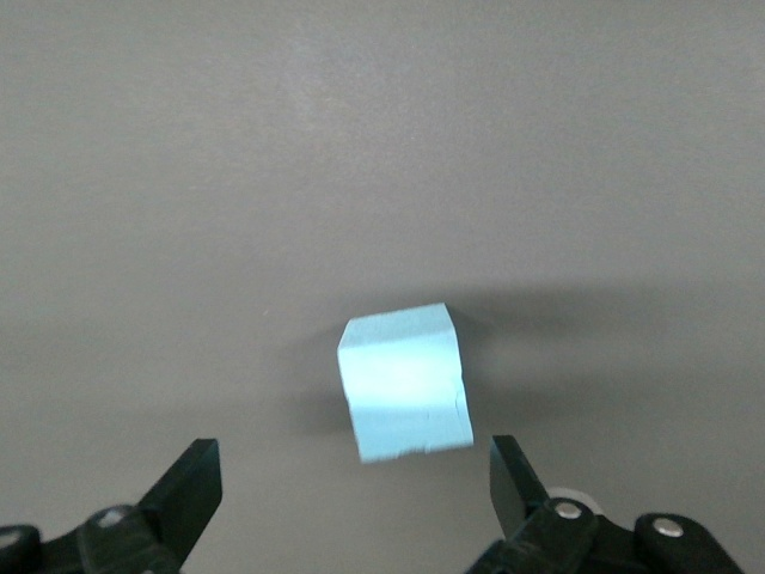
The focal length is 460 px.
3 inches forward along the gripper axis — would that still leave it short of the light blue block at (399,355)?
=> No
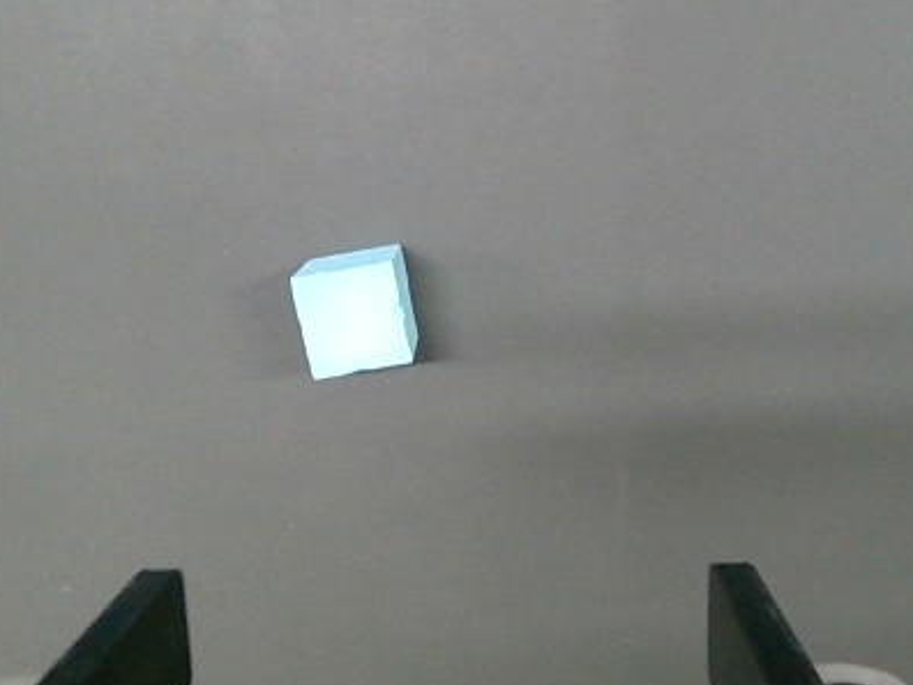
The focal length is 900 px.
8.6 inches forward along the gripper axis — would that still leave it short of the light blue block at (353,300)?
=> Yes
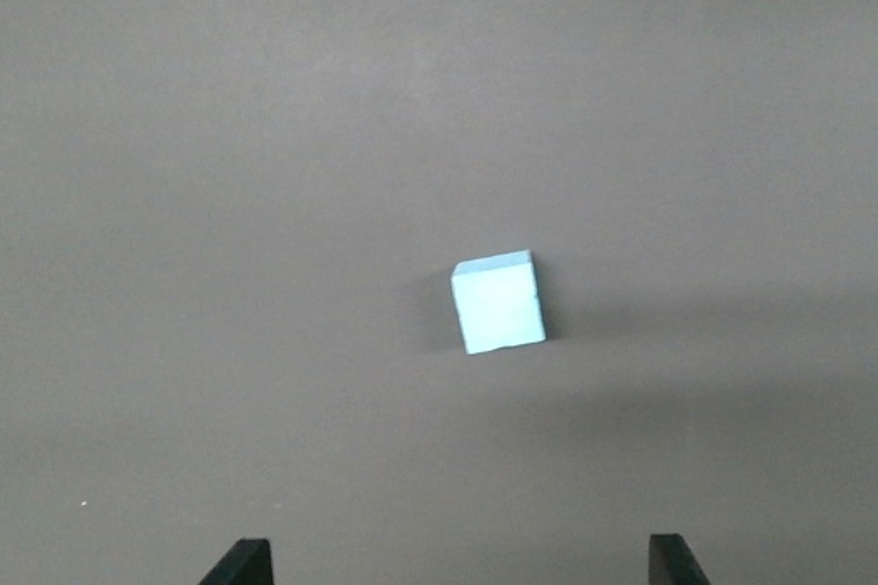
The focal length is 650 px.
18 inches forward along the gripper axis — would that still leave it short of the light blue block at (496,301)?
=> No
